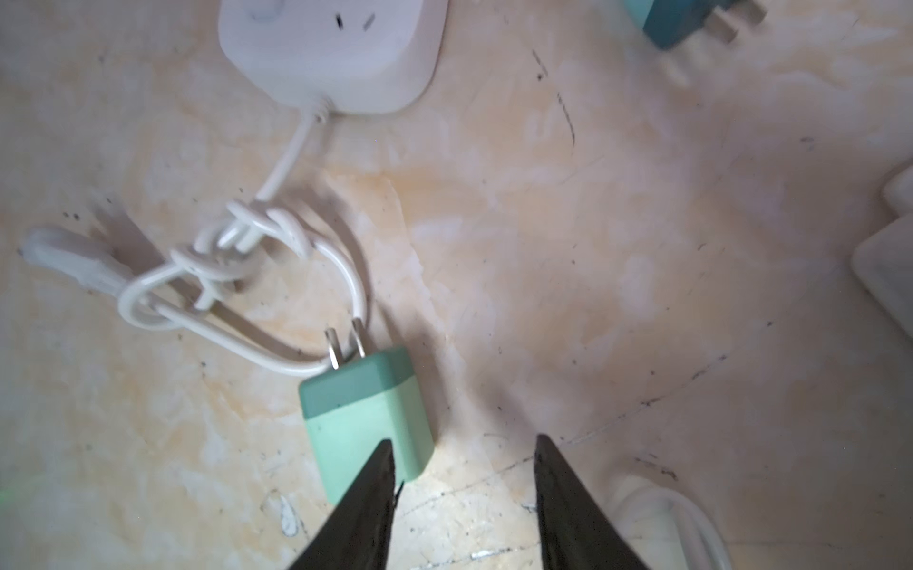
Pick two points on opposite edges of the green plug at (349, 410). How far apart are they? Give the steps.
Real size: about 4.4 cm
Endpoints: (305, 423), (419, 390)
Size in the image = sqrt((419 - 305)^2 + (423 - 390)^2) = 119 px
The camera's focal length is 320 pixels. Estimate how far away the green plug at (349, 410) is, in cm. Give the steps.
Distance = focal length * real size / size in the image = 320 * 4.4 / 119 = 11.8 cm
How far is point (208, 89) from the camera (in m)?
0.18
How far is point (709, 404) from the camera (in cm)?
12.3
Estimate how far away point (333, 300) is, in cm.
15.4
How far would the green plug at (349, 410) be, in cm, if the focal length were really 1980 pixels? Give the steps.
Distance = focal length * real size / size in the image = 1980 * 4.4 / 119 = 73.2 cm
